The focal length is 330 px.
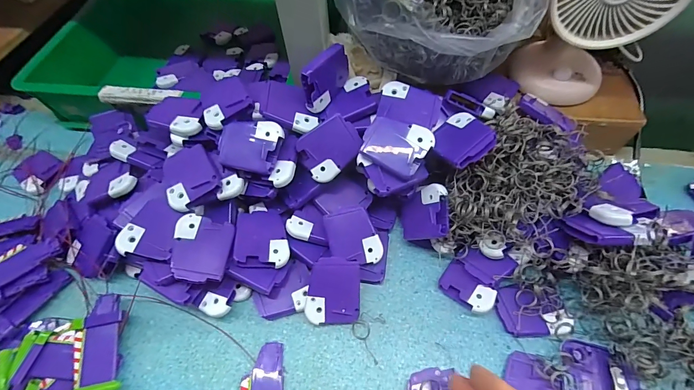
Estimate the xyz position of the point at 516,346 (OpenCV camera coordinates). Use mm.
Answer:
(159, 143, 311)

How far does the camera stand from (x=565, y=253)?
30.5cm

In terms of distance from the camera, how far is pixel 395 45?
334mm

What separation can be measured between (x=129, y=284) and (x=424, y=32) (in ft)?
1.261

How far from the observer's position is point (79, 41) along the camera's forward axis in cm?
47.5

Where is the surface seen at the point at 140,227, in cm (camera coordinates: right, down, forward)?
(-19.5, 3.1, 31.3)

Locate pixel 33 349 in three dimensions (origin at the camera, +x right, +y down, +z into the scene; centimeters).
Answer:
(-28.2, 14.0, 29.8)

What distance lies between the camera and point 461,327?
1.057ft

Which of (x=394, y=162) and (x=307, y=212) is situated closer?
(x=394, y=162)

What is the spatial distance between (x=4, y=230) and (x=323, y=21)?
1.389ft

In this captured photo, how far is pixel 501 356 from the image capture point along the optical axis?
1.007 feet

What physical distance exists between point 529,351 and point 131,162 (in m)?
0.453

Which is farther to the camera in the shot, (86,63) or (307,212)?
(86,63)

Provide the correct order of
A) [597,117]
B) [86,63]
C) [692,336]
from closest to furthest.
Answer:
[692,336] → [597,117] → [86,63]

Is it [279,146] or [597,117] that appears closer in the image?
[279,146]

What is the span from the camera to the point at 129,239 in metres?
0.303

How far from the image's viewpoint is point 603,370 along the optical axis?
29.2cm

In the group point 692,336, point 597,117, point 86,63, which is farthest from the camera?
point 86,63

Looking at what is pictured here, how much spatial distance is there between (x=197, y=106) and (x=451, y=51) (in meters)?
0.260

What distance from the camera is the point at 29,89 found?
1.375 feet

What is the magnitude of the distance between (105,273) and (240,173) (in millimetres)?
169

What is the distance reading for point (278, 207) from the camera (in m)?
0.370

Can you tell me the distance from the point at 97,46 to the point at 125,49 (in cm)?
8.2
